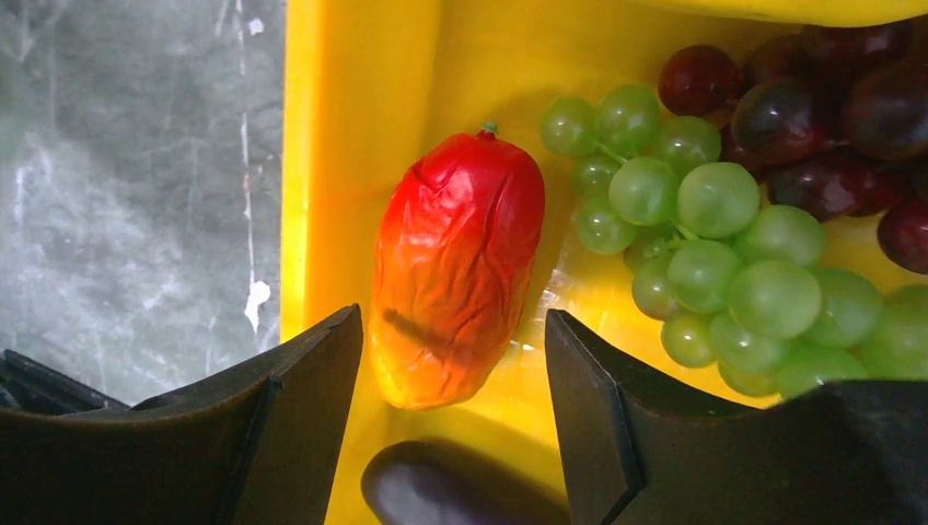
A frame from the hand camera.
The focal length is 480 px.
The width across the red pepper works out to 4.8 centimeters.
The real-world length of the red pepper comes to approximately 9.4 centimeters.
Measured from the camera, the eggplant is 19.4 centimeters away.
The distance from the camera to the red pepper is 13.4 centimeters.
